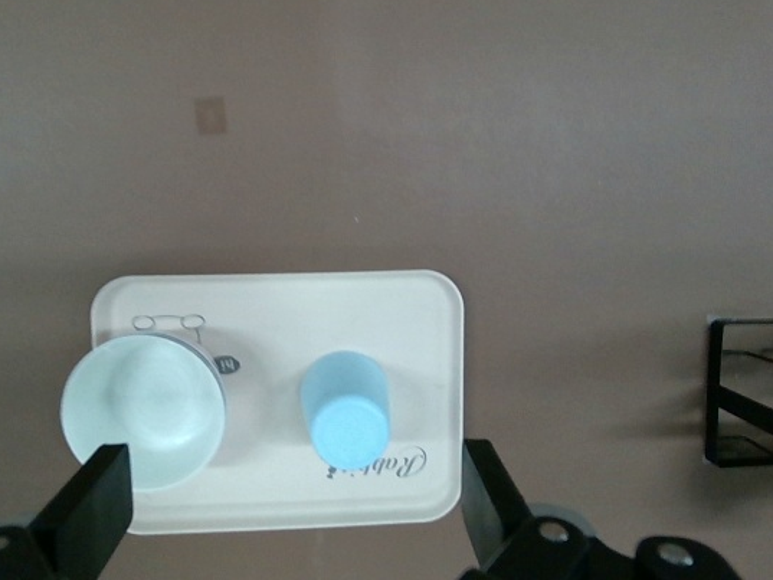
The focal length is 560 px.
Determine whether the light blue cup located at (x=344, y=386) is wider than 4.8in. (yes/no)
no
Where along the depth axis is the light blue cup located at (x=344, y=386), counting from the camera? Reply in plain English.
Measured from the camera, the light blue cup located at (x=344, y=386) is 407mm away.
